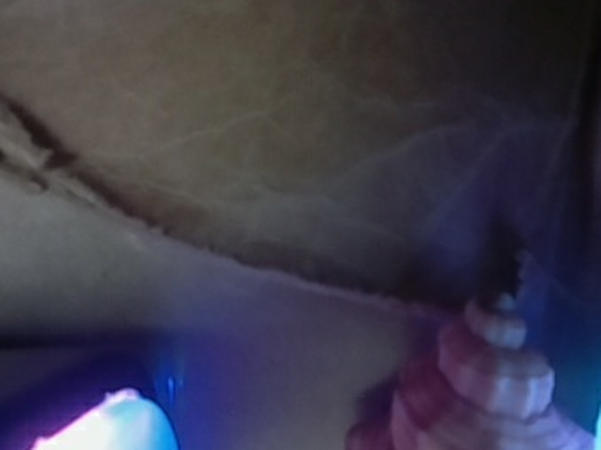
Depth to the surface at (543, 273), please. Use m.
Looks like 0.074 metres.

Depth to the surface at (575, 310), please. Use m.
Looks like 0.075 metres.

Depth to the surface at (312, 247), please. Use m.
Looks like 0.071 metres.

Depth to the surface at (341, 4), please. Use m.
Looks like 0.071 metres.

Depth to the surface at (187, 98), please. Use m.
Looks like 0.070 metres.

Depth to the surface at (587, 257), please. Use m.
Looks like 0.074 metres.

